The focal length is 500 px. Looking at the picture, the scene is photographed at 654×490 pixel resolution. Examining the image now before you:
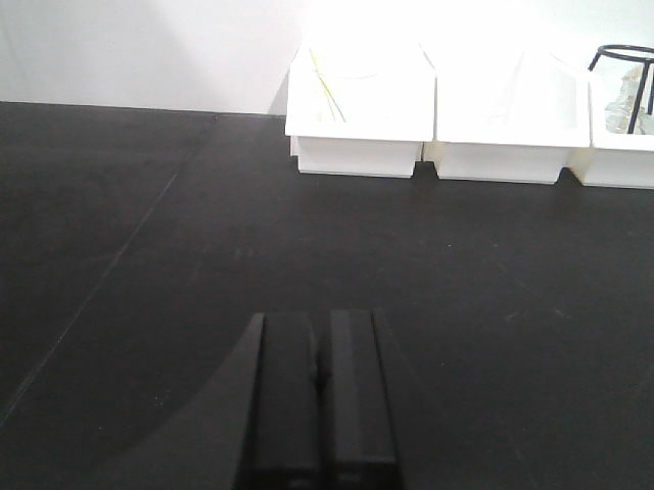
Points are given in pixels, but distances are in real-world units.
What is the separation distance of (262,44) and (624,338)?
56.2 cm

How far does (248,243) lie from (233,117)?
345mm

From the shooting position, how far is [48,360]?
32.1 cm

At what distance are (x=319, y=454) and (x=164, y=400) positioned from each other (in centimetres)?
24.8

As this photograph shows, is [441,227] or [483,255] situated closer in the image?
[483,255]

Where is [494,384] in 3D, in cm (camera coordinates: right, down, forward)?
(10.9, 9.9, 31.3)

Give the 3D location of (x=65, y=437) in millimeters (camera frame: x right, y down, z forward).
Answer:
(-134, 115, 273)

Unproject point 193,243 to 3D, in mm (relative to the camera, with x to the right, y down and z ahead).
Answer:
(-107, 18, 440)

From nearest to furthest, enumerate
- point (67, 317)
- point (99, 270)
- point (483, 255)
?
point (67, 317)
point (99, 270)
point (483, 255)

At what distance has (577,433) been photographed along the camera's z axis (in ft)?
0.936

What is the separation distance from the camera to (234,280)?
39.6 cm

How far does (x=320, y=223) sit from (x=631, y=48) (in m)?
0.475

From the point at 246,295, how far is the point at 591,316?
0.828 ft

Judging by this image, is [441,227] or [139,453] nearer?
[139,453]

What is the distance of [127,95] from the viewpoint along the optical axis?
759 millimetres

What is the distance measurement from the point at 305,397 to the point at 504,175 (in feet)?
1.699

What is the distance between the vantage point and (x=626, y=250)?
1.484ft

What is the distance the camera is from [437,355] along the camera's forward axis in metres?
0.332

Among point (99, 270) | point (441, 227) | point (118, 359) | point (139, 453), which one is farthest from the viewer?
point (441, 227)

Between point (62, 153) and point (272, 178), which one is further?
point (62, 153)

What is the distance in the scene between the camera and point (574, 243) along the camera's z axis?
45.9 centimetres

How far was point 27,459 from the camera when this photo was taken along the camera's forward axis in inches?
10.29

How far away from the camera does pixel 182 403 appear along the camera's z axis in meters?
0.293
